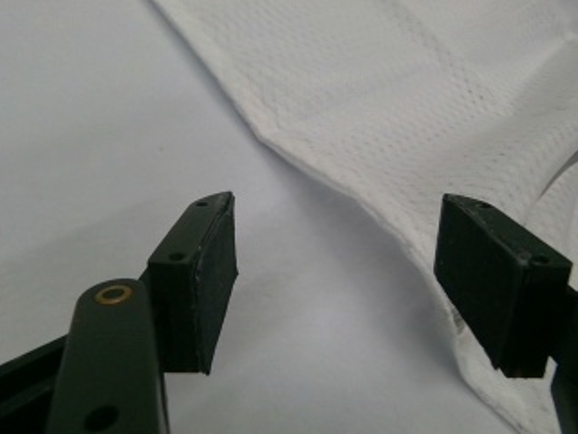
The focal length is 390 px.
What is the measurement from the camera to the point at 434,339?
0.155 metres

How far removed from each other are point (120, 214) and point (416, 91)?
0.168 m

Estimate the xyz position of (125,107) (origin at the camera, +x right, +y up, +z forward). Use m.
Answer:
(-0.069, 0.046, 0.167)

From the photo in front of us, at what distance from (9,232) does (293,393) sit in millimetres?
110

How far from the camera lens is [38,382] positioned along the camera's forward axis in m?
0.064

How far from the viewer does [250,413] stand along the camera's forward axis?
0.126 metres

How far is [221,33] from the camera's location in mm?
199

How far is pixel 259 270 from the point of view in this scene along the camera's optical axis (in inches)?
5.89

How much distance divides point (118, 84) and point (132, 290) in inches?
5.14

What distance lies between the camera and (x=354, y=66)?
214mm

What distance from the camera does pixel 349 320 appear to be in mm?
149

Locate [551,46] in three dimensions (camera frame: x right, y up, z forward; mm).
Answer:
(194, 126, 282)

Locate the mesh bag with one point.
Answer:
[457,89]

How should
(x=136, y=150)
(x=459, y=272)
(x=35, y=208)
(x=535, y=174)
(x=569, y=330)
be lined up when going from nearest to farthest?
(x=569, y=330) < (x=459, y=272) < (x=35, y=208) < (x=136, y=150) < (x=535, y=174)

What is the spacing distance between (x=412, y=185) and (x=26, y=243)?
15.7 centimetres

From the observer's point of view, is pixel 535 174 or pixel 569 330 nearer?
pixel 569 330

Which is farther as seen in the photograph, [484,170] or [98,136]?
[484,170]

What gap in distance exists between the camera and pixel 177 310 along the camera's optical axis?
0.073 m
